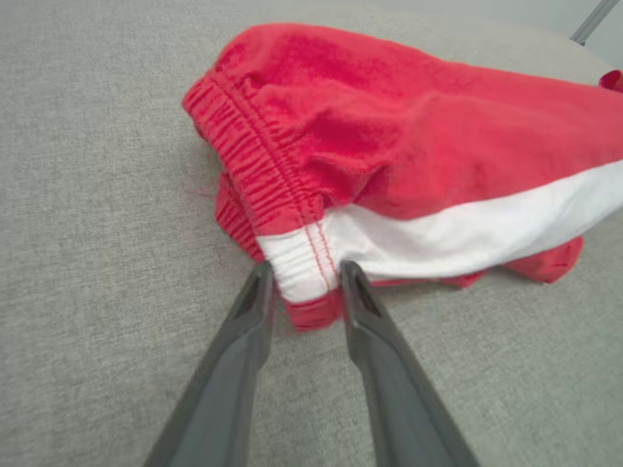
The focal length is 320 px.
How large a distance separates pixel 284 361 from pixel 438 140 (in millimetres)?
100

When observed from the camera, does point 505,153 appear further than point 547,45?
No

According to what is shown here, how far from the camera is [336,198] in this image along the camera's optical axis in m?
0.110

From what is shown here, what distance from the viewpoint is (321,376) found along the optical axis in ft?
0.384

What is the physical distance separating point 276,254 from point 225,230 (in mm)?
37

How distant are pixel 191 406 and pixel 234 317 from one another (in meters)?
0.026

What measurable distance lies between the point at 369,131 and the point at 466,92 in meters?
0.075

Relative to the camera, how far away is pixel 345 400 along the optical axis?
115mm

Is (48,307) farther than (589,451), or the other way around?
(589,451)

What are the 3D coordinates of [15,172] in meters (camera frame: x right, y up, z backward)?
(-0.122, 0.026, -0.131)

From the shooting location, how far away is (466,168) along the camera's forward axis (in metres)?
0.122

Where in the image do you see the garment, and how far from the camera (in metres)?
(420, 141), 0.117 metres

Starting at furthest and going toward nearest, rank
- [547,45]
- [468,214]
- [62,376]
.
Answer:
[547,45], [468,214], [62,376]

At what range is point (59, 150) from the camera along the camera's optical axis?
0.466 ft

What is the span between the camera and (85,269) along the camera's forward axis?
116mm

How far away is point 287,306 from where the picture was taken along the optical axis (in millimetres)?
113

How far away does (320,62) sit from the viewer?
12.9 centimetres

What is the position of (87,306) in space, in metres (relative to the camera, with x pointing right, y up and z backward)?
(-0.077, -0.025, -0.109)
